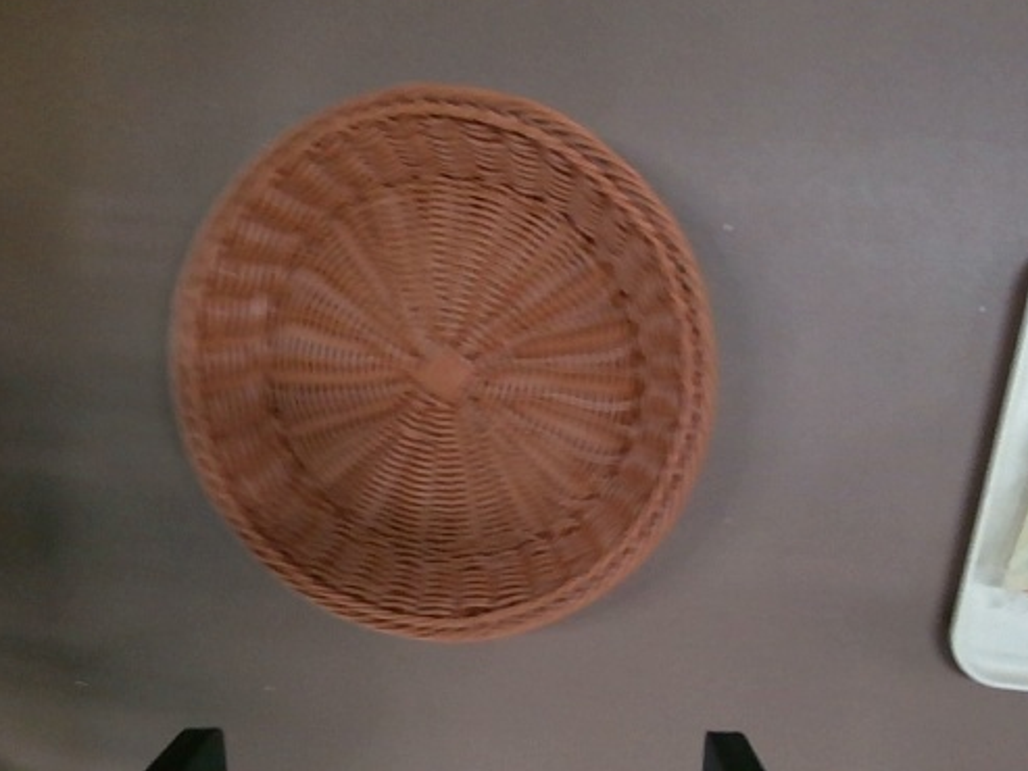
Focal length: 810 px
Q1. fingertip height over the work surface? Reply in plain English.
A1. I'd estimate 333 millimetres.

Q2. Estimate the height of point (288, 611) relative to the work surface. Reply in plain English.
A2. Its height is 0 millimetres.

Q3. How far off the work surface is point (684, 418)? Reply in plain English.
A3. It's 57 millimetres up.

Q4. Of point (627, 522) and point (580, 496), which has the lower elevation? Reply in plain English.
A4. Point (580, 496) is lower.

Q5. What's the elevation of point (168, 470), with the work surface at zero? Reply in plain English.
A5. It's 0 millimetres up.

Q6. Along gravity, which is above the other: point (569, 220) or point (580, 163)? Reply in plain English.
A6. Point (580, 163) is higher.

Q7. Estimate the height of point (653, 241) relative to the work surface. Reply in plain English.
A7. Its height is 58 millimetres.

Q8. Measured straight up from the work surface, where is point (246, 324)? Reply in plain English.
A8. Its height is 24 millimetres.

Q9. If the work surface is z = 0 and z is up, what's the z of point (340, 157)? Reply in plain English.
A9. Its height is 41 millimetres.

